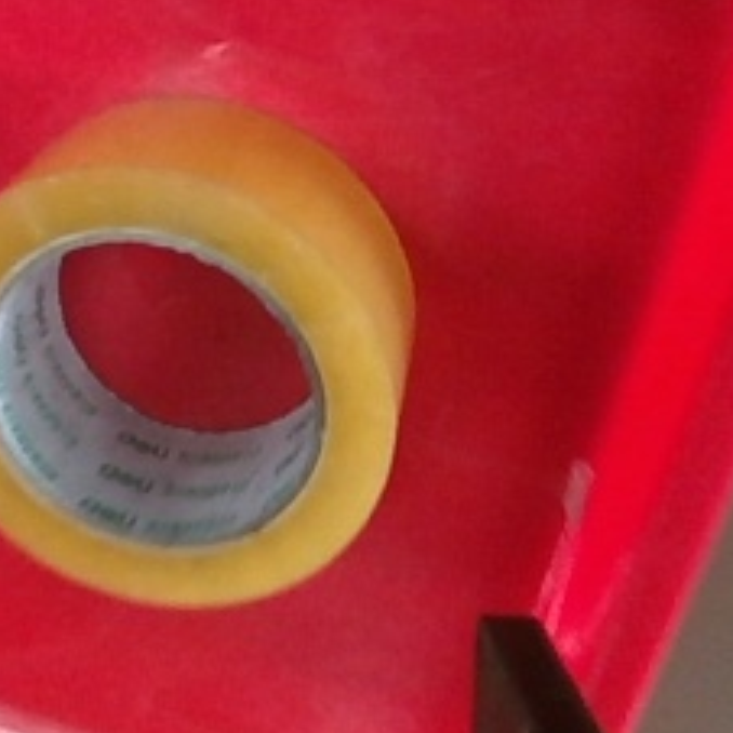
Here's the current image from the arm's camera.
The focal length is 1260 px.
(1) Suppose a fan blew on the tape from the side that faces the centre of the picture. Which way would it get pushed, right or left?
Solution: left
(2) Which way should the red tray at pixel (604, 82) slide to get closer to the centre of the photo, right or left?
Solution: left
